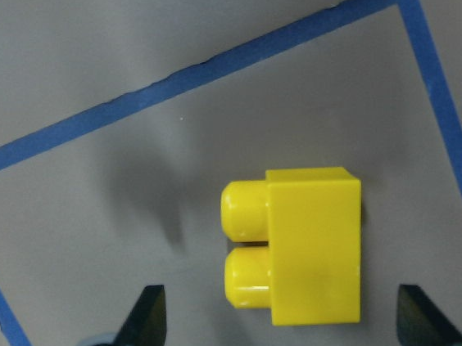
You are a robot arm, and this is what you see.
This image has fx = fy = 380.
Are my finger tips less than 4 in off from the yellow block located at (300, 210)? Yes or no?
yes
